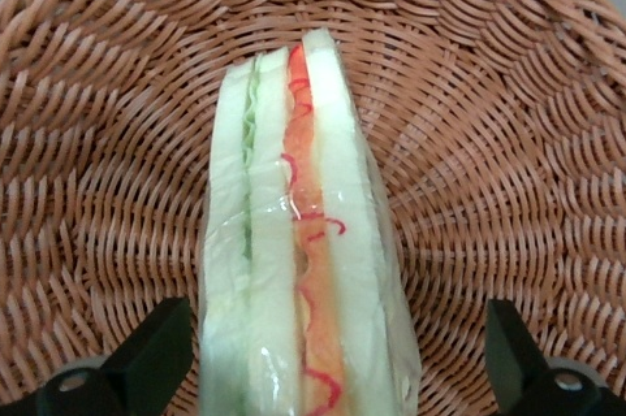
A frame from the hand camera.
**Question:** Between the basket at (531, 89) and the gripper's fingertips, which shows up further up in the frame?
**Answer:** the basket at (531, 89)

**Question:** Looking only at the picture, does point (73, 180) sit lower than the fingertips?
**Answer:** no

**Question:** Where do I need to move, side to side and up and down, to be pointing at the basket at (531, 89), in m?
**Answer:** right by 0.076, then up by 0.068

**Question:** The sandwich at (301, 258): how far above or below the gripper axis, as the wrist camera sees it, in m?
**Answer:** up by 0.027

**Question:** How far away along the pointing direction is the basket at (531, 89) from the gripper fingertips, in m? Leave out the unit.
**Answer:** 0.060

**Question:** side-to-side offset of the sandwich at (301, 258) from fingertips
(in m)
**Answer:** left by 0.009

